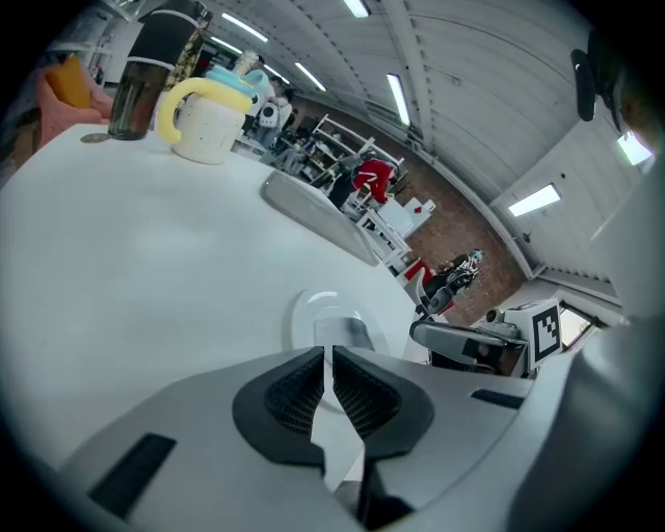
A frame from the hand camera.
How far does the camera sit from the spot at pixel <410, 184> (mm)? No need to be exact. 3381 millimetres
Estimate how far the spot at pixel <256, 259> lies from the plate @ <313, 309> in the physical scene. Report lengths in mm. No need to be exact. 89 millimetres
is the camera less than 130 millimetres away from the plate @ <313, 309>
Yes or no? no
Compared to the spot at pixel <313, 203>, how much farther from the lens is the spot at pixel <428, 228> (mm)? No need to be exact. 2895 millimetres
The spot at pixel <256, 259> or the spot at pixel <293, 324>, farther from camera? the spot at pixel <256, 259>
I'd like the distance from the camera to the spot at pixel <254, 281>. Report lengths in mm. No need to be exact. 154 millimetres
